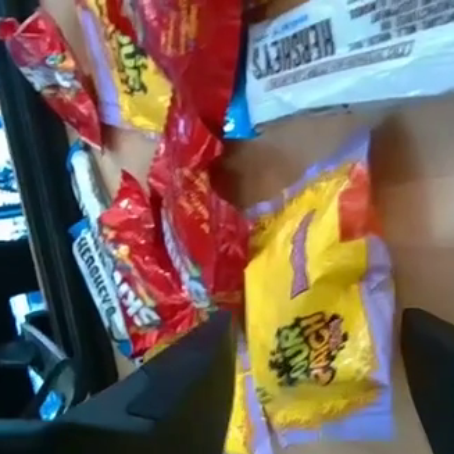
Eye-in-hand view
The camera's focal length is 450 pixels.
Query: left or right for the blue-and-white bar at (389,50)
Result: Right.
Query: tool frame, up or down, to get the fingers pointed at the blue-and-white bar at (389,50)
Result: Up.
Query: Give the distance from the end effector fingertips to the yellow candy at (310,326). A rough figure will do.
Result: 0.01 m.
